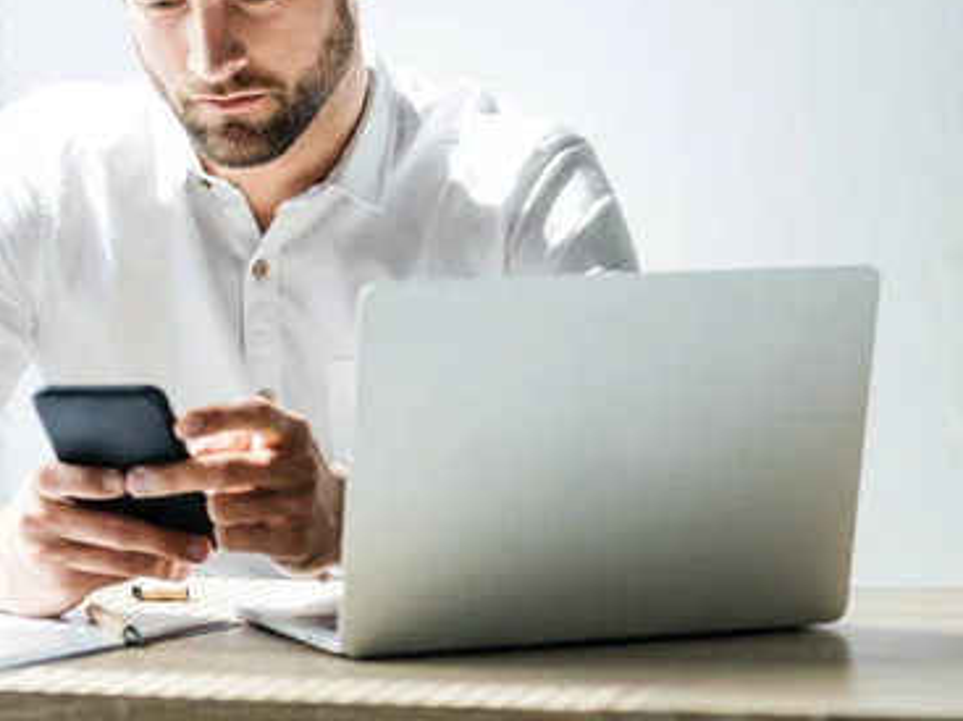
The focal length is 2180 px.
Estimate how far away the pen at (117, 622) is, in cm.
158.3
